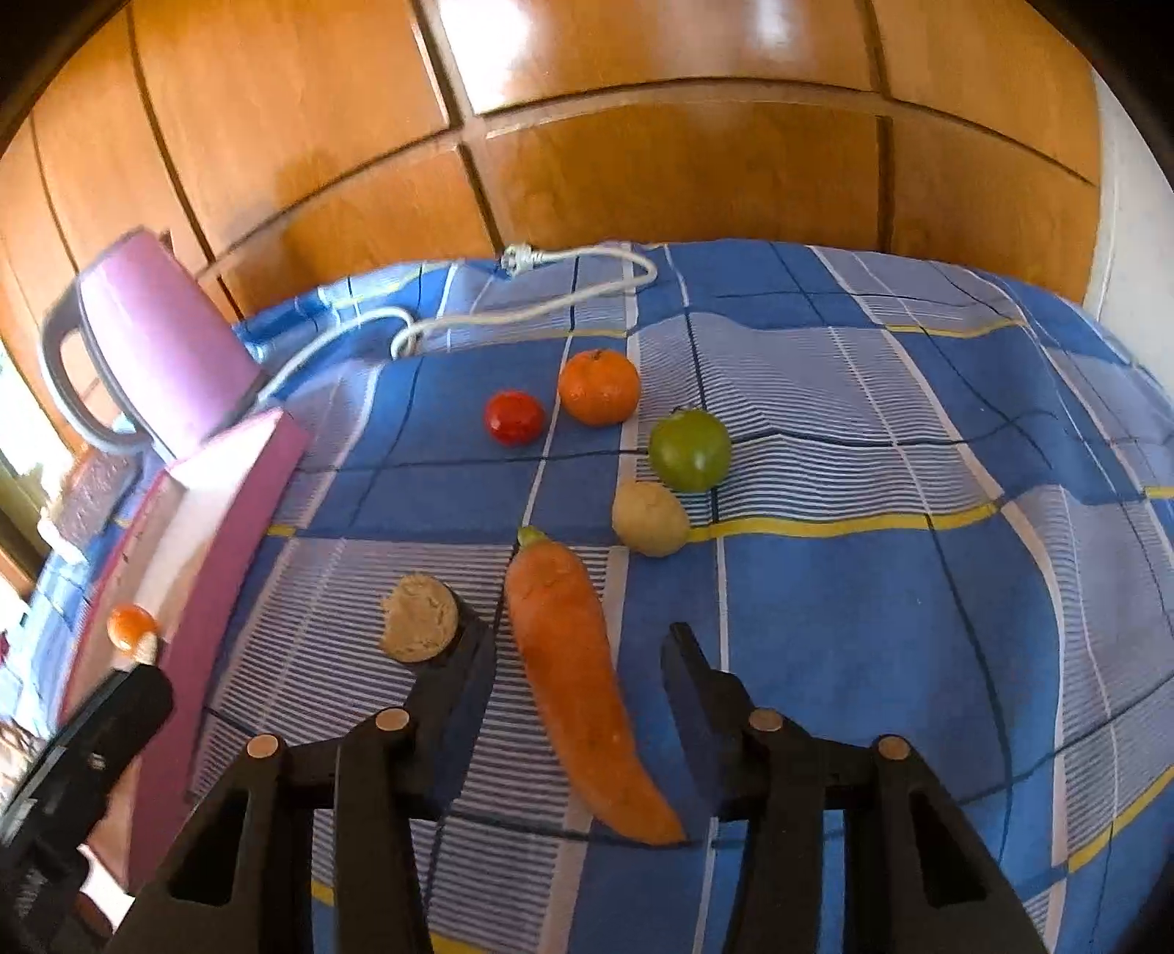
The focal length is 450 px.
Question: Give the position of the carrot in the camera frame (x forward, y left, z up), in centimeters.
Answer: [13.0, 0.6, -3.0]

